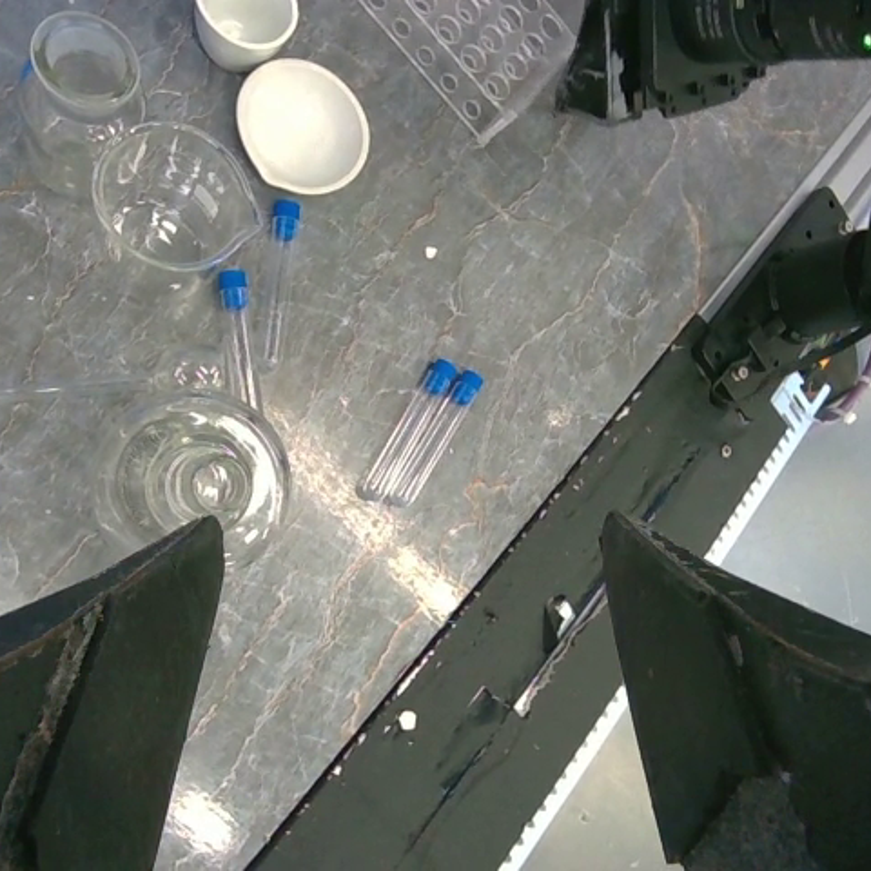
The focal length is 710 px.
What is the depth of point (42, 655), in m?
0.079
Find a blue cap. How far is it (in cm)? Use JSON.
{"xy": [233, 280], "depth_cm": 33.4}
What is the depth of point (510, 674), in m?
0.397
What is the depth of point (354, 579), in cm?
36.2
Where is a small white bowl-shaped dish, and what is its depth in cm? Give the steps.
Location: (305, 135)
Edge pixels: (281, 61), (325, 193)
Size in pixels = √((325 − 281)² + (193 − 61)²) = 139 px
Actual size ≈ 6.5 cm
Depth = focal length × actual size / size in pixels = 710 × 6.5 / 139 = 33.2 cm
